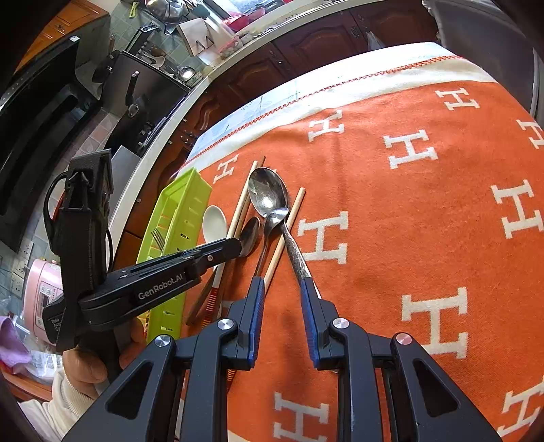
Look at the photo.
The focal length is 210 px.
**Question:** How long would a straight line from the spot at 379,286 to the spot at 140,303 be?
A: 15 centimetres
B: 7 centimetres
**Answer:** A

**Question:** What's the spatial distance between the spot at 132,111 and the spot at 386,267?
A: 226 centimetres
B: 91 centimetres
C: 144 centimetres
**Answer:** B

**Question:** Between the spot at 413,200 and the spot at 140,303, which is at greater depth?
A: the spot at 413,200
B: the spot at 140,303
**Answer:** A

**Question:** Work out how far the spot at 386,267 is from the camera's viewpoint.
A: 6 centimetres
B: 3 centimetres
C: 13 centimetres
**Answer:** C

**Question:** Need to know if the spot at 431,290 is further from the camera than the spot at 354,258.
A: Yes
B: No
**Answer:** B

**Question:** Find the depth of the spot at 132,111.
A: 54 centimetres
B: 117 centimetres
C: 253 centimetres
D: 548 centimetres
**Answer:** A

